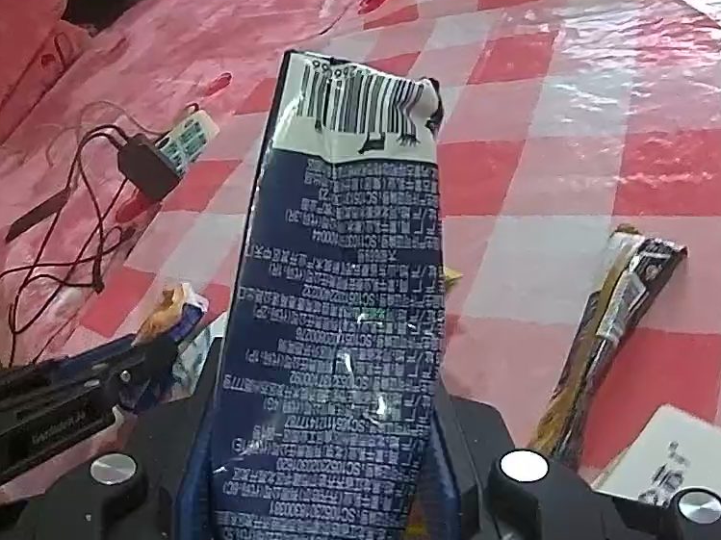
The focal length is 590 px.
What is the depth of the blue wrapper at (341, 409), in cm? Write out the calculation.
Real span ≈ 3.6 cm
Endpoints: (217, 388), (430, 424)
Apparent span = √((430 - 217)² + (424 - 388)²) = 216 px
Depth = focal length × real span / apparent span = 590 × 3.6 / 216 = 9.8 cm
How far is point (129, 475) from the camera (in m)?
0.07
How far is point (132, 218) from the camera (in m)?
0.71
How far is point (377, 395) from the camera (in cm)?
9.4
